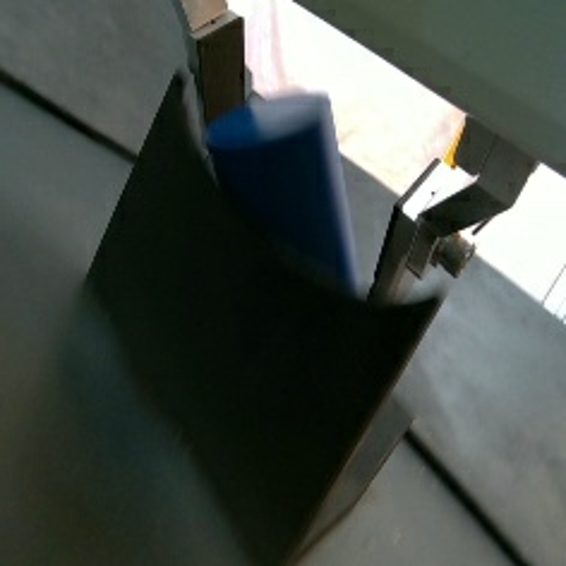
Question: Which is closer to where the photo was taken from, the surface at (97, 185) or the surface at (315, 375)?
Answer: The surface at (315, 375).

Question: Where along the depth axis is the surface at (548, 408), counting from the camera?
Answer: Roughly 32.0 centimeters.

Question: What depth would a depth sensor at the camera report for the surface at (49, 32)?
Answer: Roughly 30.8 centimeters.

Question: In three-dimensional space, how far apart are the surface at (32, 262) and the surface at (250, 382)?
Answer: Roughly 9.2 centimeters.

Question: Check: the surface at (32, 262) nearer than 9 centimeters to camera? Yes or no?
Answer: No.

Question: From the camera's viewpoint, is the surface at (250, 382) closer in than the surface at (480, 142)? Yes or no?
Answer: No.

